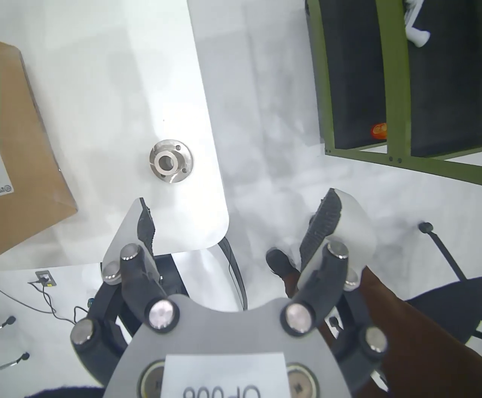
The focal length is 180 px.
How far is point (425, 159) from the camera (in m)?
0.341
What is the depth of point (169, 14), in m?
0.191
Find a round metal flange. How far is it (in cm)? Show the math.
Location: (170, 158)
Endpoints: (149, 161), (192, 161)
Size in the image = 192 - 149 = 43 px
Physical size ≈ 5.4 cm
Depth = focal length × physical size / size in the image = 180 × 5.4 / 43 = 22.6 cm
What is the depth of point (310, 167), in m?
0.848
